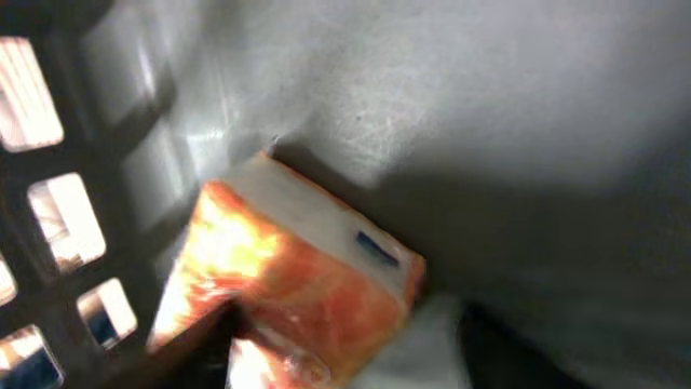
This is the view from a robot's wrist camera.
What's the depth of the orange packet at pixel column 292, row 282 in this frame?
(1) 3.0 cm
(2) 4.9 cm
(3) 7.9 cm
(4) 12.7 cm
3
Quick check: how far is the orange packet at pixel column 292, row 282 from the spot at column 333, row 249? Use centimetres.
1.2 cm.
From where this photo was taken, how far away is the spot at column 554, row 347?
(1) 8.9 cm
(2) 4.2 cm
1
What's farther from the viewpoint: the spot at column 333, row 249 or the spot at column 78, row 369?
(1) the spot at column 333, row 249
(2) the spot at column 78, row 369
2
Depth reading at the spot at column 84, row 211?
(1) 35.5 cm
(2) 10.4 cm
(3) 23.6 cm
(4) 15.6 cm
2
Depth of the spot at column 281, row 77 from the viewer?
(1) 8.8 cm
(2) 4.5 cm
1
At what distance from the camera does the spot at column 72, row 287 appear?
(1) 10.1 cm
(2) 21.2 cm
1
Please estimate how far the spot at column 72, row 287 lies from the spot at column 554, row 347.
(1) 6.7 cm
(2) 3.3 cm
(3) 26.9 cm
(4) 13.4 cm
4
